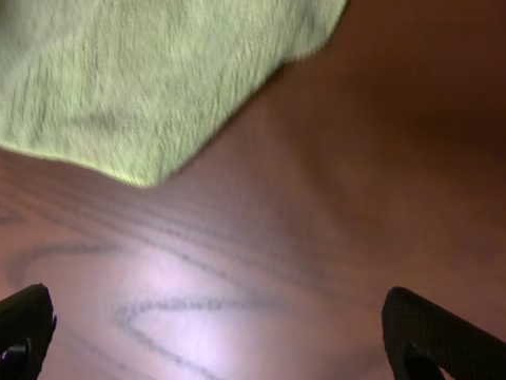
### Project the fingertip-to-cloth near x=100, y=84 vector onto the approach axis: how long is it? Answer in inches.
6.4 in

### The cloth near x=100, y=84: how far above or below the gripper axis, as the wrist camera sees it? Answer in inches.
Up 1.6 in

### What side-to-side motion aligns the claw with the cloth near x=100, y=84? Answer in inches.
Left 3.0 in

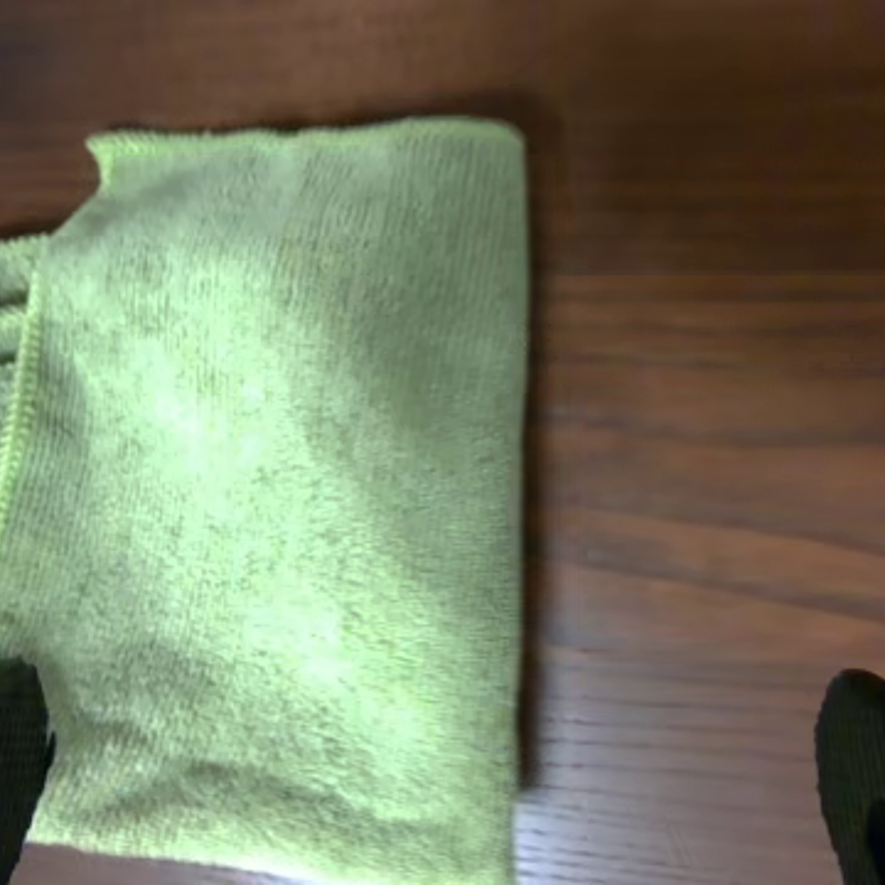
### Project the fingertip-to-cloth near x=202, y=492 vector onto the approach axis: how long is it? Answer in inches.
3.5 in

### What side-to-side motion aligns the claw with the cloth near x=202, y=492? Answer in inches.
Left 2.0 in

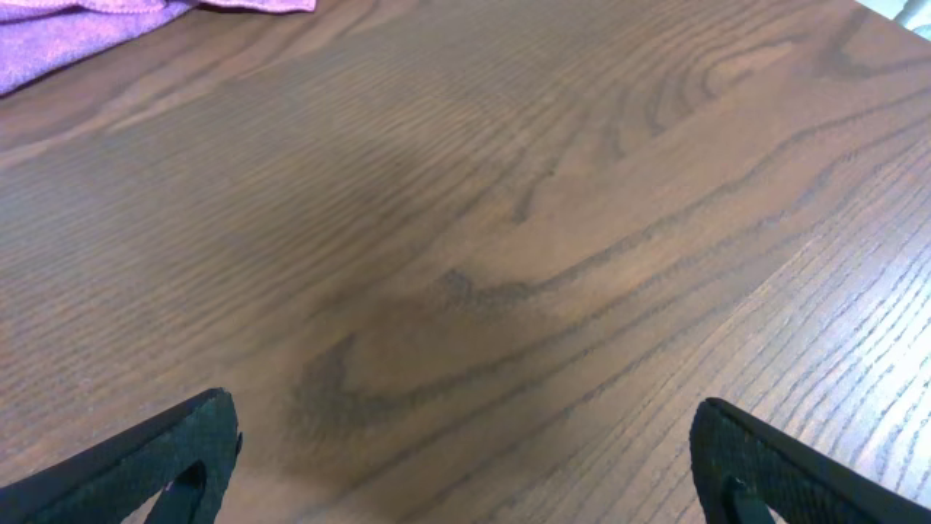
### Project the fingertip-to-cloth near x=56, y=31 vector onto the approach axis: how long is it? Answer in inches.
8.9 in

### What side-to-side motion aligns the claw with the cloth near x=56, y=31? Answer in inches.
Left 9.3 in

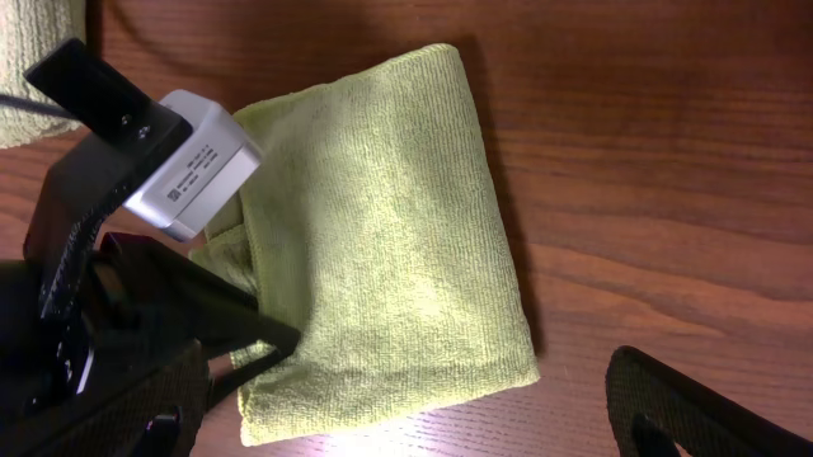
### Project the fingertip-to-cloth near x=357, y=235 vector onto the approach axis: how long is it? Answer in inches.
4.2 in

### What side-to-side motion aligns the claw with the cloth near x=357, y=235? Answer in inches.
Left 0.9 in

